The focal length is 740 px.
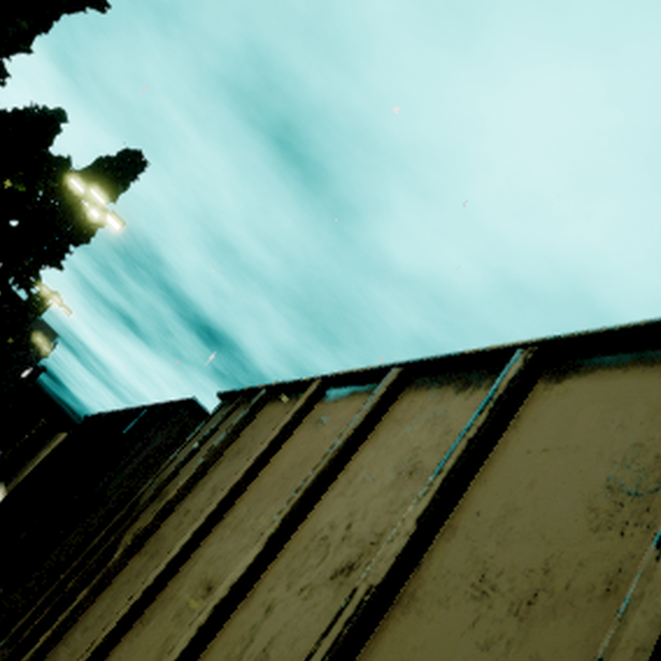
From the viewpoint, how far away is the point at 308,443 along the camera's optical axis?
465 cm

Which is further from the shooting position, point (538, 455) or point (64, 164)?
point (64, 164)

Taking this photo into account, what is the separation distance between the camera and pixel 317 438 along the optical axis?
458 centimetres

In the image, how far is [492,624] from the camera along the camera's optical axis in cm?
223

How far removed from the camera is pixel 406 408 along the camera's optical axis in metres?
3.88

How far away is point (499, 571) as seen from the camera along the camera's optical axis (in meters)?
2.37

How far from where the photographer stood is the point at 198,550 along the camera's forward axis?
15.4 feet

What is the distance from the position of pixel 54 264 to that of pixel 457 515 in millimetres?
53461

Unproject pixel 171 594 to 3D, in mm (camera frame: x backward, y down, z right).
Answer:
(-4483, 1392, -869)

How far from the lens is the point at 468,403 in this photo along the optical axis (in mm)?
3364

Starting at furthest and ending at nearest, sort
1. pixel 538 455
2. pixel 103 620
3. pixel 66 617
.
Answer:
pixel 66 617 > pixel 103 620 > pixel 538 455

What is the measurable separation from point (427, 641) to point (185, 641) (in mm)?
1563

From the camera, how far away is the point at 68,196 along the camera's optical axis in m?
43.1

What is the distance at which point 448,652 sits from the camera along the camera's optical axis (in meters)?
2.30

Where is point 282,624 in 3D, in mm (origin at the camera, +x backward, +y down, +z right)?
(-3192, 1105, -180)

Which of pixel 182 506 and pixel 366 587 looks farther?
pixel 182 506

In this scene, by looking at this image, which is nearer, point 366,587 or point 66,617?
point 366,587

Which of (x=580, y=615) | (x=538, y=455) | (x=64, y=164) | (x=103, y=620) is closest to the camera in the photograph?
(x=580, y=615)

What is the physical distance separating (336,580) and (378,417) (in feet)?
3.49

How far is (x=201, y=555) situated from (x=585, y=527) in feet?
9.45

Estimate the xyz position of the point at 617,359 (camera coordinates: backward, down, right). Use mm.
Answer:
(-2697, 83, 1028)

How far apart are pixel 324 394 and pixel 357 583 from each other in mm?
2410

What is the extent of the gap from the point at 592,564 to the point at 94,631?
12.6 ft
